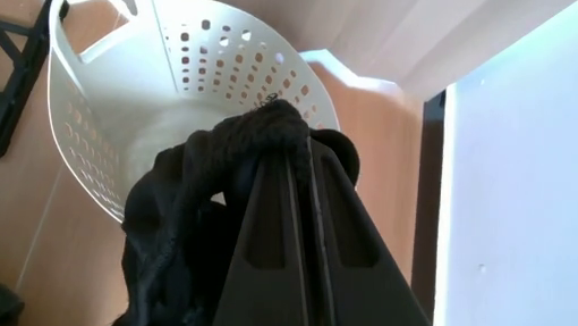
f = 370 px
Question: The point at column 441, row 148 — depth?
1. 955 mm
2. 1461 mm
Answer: 1. 955 mm

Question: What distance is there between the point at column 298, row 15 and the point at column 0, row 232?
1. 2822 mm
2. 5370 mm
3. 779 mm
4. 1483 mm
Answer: 3. 779 mm

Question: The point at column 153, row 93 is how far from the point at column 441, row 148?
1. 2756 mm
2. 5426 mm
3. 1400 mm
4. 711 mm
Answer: 4. 711 mm

